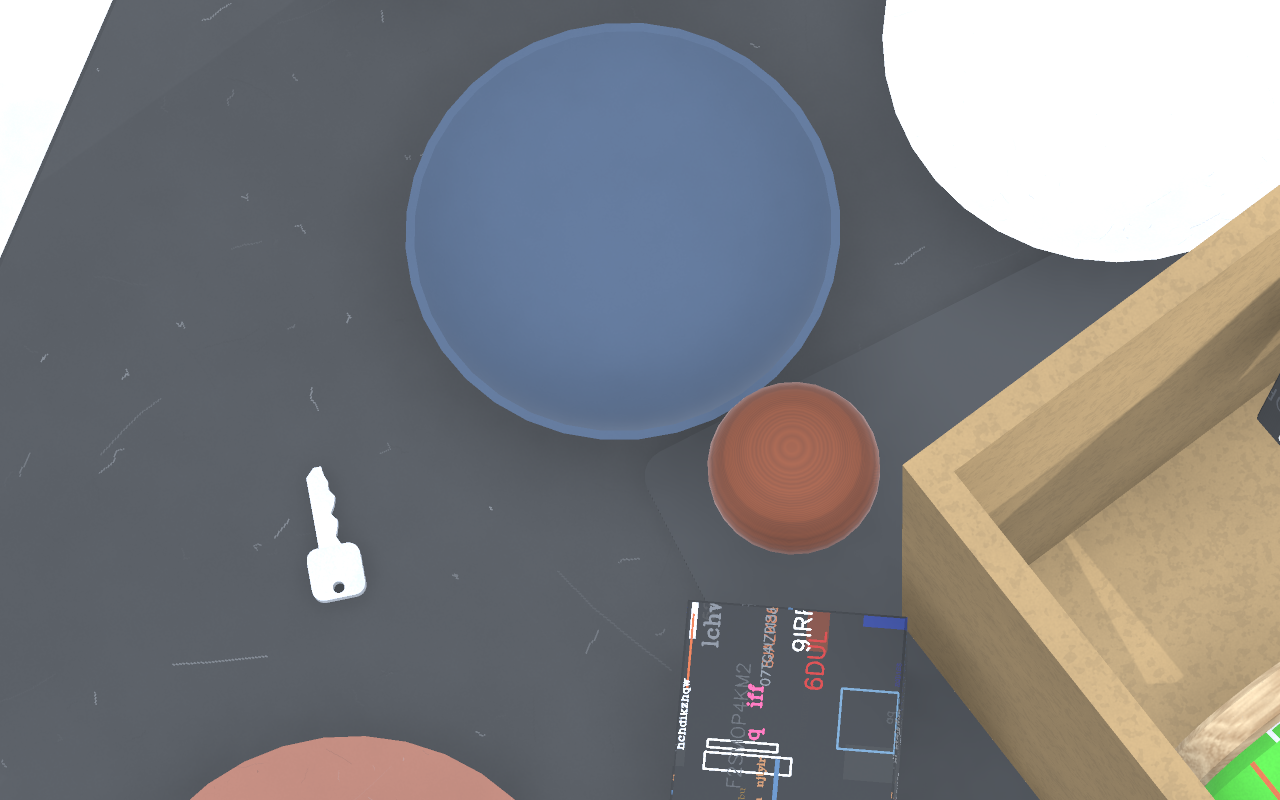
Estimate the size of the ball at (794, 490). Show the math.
Actual size ≈ 5.6 cm
Opposite edges: (794, 382), (794, 553)
Size in pixels = 553 − 382 = 171 px
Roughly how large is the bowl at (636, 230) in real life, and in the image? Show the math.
Actual size ≈ 14.5 cm
Opposite edges: (406, 230), (839, 230)
Size in pixels = 839 − 406 = 433 px
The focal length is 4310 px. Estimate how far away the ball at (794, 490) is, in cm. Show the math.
Distance from the camera = focal length × actual size / size in pixels = 4310 × 5.6 / 171 = 141.1 cm
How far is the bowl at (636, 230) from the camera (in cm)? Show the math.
Distance from the camera = focal length × actual size / size in pixels = 4310 × 14.5 / 433 = 144.3 cm
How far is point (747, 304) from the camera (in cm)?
145.4
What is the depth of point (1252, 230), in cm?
122.7
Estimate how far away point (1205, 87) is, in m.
1.465
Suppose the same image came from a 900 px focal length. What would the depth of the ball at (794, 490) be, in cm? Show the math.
Distance from the camera = focal length × actual size / size in pixels = 900 × 5.6 / 171 = 29.5 cm
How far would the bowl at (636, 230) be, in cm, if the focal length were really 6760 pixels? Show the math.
Distance from the camera = focal length × actual size / size in pixels = 6760 × 14.5 / 433 = 226.4 cm
